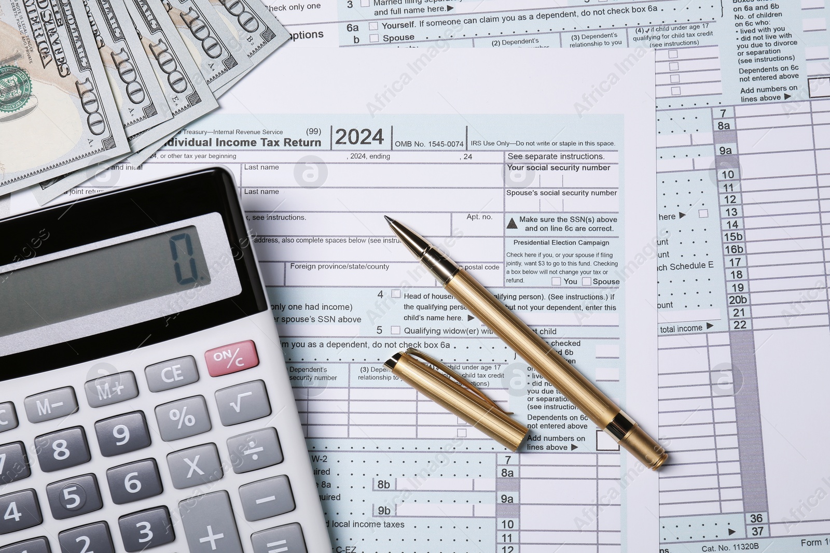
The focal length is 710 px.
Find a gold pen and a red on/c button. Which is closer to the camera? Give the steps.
Gold pen: at (534, 350), depth ≈ 24.7 cm
Red on/c button: at (232, 358), depth ≈ 22.1 cm
Compare the depths: 22.1 < 24.7
Closer: red on/c button
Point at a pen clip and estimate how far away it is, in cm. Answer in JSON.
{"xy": [454, 377], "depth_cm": 25.3}
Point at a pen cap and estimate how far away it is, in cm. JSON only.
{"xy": [459, 399], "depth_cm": 24.6}
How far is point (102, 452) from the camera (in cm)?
21.8
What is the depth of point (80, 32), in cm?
26.6
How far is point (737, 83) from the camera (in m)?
0.268
